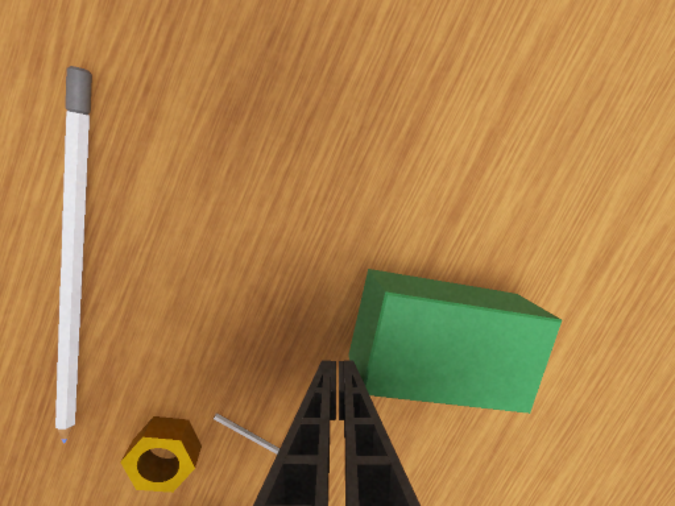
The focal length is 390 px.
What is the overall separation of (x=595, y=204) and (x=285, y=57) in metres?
0.147

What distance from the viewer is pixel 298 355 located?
17.2 centimetres

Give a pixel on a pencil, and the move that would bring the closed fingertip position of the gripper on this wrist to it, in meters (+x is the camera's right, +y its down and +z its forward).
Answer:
(73, 243), offset (-0.097, -0.050, -0.005)

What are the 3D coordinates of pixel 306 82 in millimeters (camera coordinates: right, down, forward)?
(-12, -64, 147)

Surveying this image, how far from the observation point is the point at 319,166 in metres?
0.154

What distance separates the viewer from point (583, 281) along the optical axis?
182 millimetres

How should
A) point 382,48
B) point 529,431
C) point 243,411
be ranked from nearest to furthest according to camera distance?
point 382,48 → point 243,411 → point 529,431

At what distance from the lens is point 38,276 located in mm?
151

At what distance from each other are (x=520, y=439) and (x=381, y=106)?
0.177 meters

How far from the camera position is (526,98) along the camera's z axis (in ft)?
0.520

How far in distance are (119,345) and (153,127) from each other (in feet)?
0.294

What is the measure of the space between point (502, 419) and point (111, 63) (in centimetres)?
22.8

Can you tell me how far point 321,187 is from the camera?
15.6cm

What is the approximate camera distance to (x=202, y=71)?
0.141 metres

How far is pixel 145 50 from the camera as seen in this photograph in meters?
0.138

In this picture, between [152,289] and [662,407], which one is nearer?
[152,289]

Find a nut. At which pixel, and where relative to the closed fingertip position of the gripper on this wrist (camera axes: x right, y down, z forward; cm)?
(157, 467), offset (-7.9, 4.7, 2.2)

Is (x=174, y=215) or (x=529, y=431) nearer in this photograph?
(x=174, y=215)

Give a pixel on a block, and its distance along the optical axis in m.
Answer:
(451, 343), 0.144 m

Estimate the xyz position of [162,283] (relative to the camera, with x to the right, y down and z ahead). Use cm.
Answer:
(-7.1, 1.3, 15.7)
